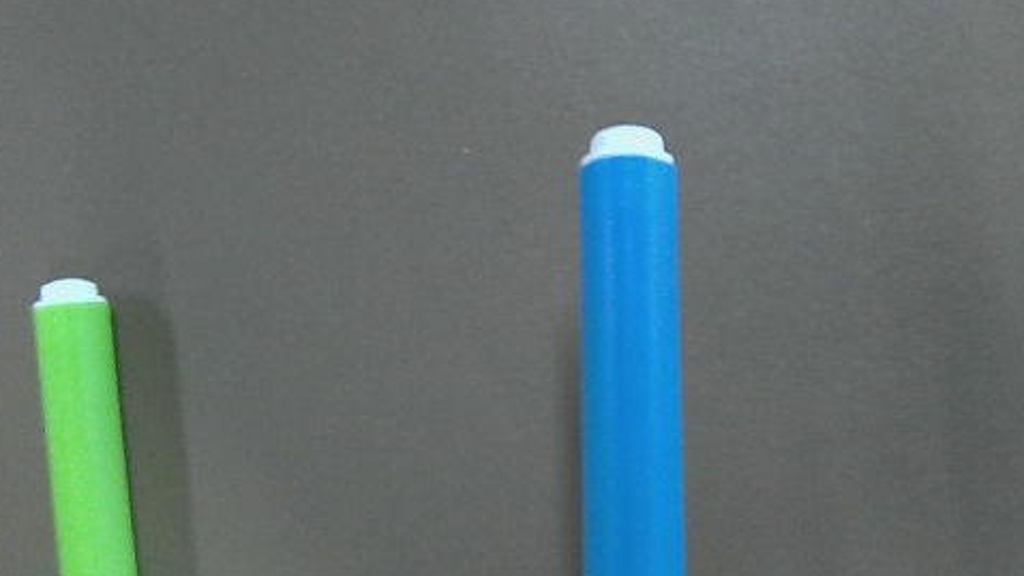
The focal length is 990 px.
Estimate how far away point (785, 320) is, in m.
0.208
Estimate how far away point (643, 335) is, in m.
0.146
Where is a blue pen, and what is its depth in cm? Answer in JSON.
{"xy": [628, 219], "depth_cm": 14.8}
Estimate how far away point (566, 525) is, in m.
0.209
